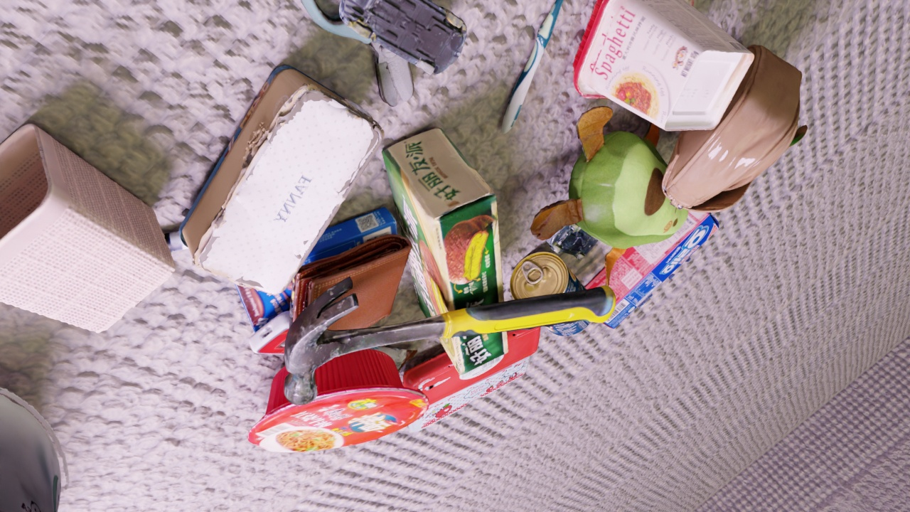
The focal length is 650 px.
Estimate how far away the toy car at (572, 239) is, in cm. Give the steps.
Endpoints: (580, 227), (555, 252)
Real size: about 4.2 cm
Apparent size = sqrt((580 - 555)^2 + (252 - 227)^2) = 35 px
Depth = focal length * real size / apparent size = 650 * 4.2 / 35 = 78.0 cm
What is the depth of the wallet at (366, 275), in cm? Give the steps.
Endpoints: (290, 310), (405, 265)
Real size: about 11.6 cm
Apparent size = sqrt((405 - 290)^2 + (310 - 265)^2) = 123 px
Depth = focal length * real size / apparent size = 650 * 11.6 / 123 = 61.3 cm
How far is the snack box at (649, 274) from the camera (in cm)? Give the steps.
Endpoints: (606, 322), (718, 222)
Real size: about 20.9 cm
Apparent size = sqrt((718 - 606)^2 + (322 - 222)^2) = 150 px
Depth = focal length * real size / apparent size = 650 * 20.9 / 150 = 90.6 cm
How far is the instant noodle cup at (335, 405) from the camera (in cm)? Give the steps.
Endpoints: (248, 437), (426, 397)
Real size: about 19.7 cm
Apparent size = sqrt((426 - 248)^2 + (437 - 397)^2) = 182 px
Depth = focal length * real size / apparent size = 650 * 19.7 / 182 = 70.4 cm
